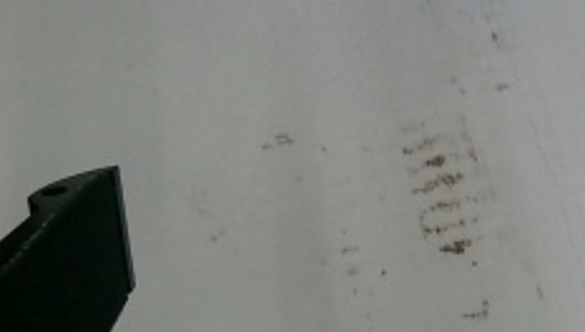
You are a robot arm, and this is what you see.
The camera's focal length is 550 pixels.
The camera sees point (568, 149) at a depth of 290mm.
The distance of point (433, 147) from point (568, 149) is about 77mm.
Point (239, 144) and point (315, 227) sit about 57mm from each other.
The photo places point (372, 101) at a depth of 291mm.
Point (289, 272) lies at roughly 264mm from the camera.
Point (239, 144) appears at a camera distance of 281mm.
